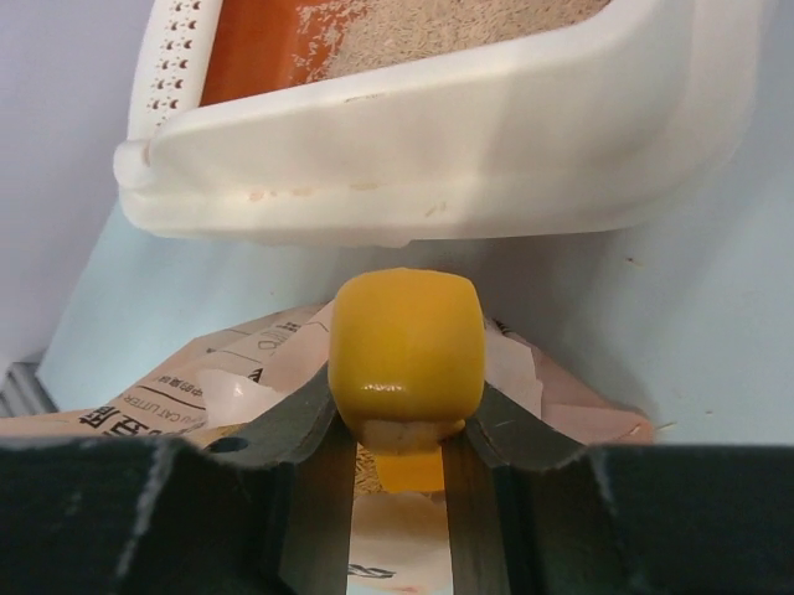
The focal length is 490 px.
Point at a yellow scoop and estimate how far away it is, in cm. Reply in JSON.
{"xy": [403, 348], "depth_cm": 8.7}
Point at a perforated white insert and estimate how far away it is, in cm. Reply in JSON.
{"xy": [180, 51], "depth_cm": 35.1}
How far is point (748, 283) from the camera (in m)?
0.247
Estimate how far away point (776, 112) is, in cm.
25.5
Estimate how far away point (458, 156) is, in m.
0.196
